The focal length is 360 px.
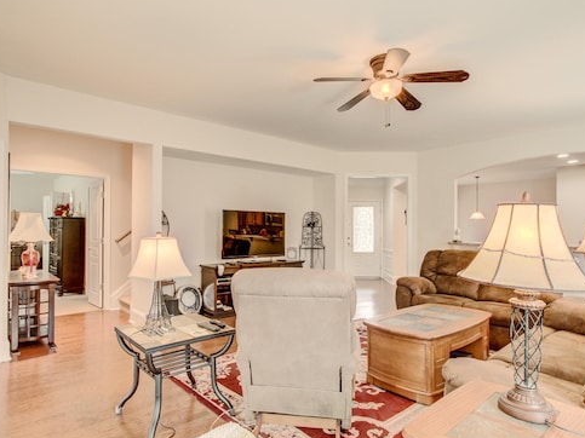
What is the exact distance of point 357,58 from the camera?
2901mm

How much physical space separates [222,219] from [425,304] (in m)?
3.15

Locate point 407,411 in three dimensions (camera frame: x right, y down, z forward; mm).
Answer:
(803, 1352, 2468)

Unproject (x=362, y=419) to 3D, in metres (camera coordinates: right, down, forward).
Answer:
(0.47, 1.34, 2.36)

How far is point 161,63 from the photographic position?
3.05 meters

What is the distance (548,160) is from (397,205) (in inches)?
120

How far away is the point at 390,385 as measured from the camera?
2.74 meters

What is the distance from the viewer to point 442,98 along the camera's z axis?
3.78 metres

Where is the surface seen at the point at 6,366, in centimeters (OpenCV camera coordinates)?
(-259, 134, 321)

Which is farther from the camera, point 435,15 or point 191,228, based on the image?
point 191,228

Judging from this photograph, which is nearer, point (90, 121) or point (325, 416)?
point (325, 416)

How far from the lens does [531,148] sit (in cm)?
501

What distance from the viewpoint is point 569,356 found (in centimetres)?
227

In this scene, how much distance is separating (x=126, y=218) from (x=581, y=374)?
224 inches

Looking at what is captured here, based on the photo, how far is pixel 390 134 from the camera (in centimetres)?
515

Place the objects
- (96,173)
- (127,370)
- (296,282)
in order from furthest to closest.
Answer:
(96,173)
(127,370)
(296,282)

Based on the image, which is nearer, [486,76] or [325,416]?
[325,416]

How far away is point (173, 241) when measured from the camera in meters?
2.49

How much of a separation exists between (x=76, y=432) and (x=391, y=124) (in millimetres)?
4395

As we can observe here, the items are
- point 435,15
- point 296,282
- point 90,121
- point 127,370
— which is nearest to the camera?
point 296,282

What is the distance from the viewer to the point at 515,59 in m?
2.92

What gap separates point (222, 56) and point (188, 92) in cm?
93

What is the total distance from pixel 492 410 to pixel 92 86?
160 inches
